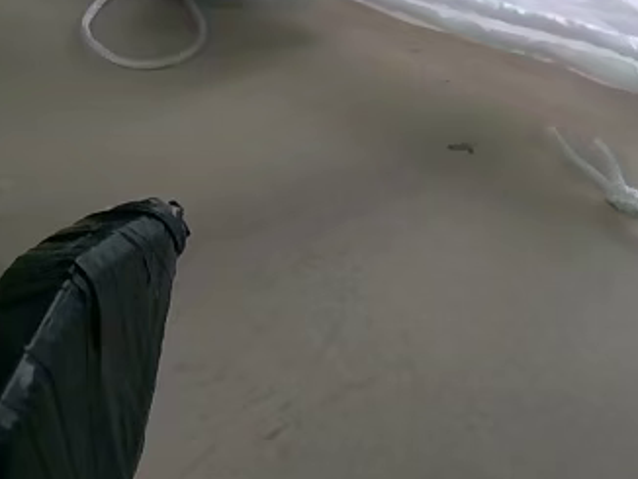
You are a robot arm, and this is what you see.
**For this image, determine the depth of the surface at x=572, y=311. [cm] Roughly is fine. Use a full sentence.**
The z-distance from the camera to the surface at x=572, y=311 is 20 cm.

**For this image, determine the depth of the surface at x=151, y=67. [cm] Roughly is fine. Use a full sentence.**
The z-distance from the camera to the surface at x=151, y=67 is 25 cm.

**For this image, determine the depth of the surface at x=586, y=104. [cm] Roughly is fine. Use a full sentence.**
The z-distance from the camera to the surface at x=586, y=104 is 26 cm.

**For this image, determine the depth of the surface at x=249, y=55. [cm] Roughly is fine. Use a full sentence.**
The z-distance from the camera to the surface at x=249, y=55 is 26 cm.

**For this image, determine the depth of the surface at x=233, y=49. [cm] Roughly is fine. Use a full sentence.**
The z-distance from the camera to the surface at x=233, y=49 is 26 cm.

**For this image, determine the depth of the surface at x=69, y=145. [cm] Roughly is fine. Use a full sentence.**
The z-distance from the camera to the surface at x=69, y=145 is 23 cm.

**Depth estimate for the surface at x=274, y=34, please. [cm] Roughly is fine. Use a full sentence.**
The surface at x=274, y=34 is at a depth of 27 cm.

